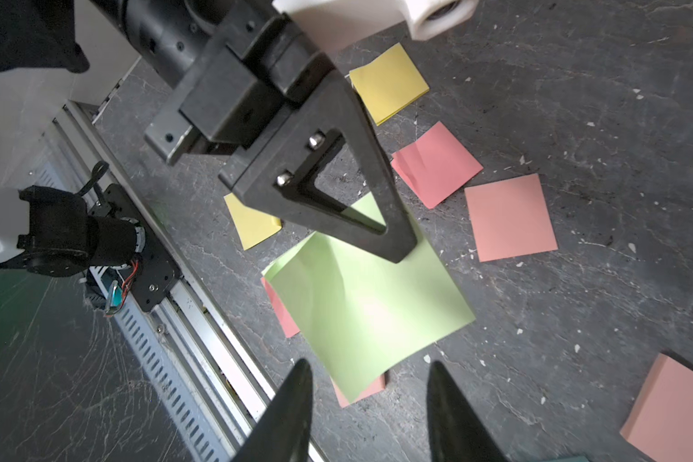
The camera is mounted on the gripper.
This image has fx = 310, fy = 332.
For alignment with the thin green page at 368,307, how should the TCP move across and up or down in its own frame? Left by 0.3 centimetres / down by 2.4 centimetres.
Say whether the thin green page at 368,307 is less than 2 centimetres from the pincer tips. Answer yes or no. No.
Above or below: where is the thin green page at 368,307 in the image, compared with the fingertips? Above.
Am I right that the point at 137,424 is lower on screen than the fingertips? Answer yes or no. Yes.
